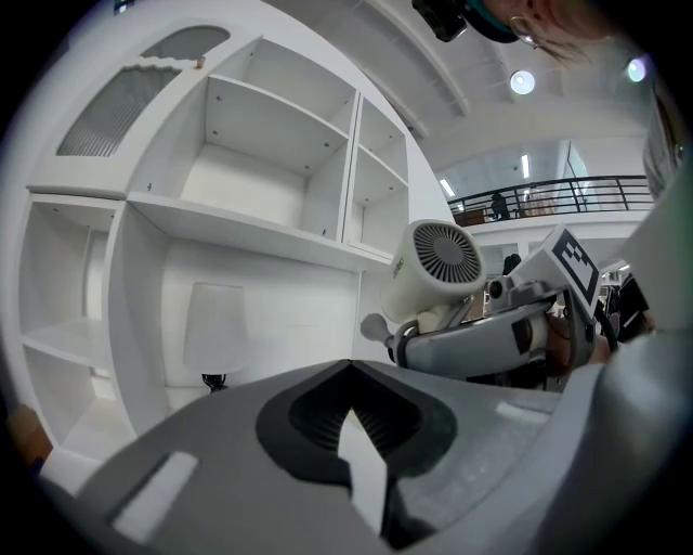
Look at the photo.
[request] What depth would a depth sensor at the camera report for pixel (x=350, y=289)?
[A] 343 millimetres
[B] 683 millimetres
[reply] B
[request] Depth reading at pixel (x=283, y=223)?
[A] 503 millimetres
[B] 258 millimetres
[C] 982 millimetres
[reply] A
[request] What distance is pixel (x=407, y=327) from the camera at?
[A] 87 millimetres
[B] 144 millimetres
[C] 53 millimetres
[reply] B
